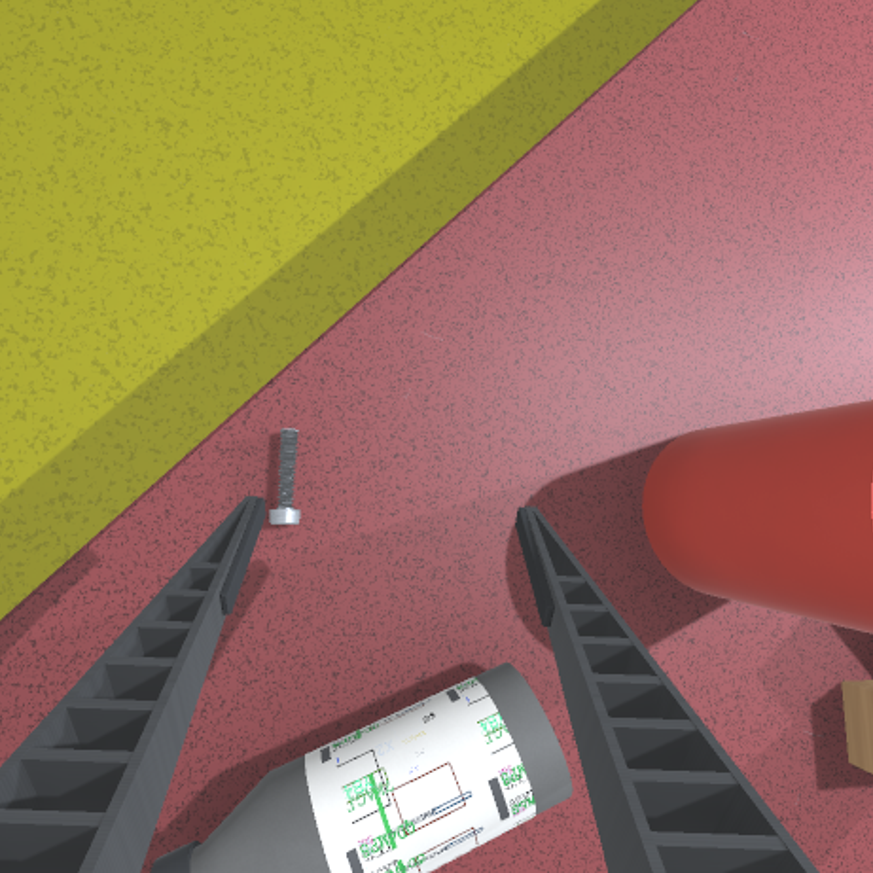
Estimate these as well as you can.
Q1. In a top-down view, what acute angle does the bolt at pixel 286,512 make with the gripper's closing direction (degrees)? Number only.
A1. 90

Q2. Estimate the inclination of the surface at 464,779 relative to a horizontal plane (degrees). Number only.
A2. 16

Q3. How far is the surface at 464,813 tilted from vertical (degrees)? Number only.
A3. 84

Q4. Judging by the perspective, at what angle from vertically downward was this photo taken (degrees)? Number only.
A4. 15

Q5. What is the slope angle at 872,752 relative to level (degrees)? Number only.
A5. 90

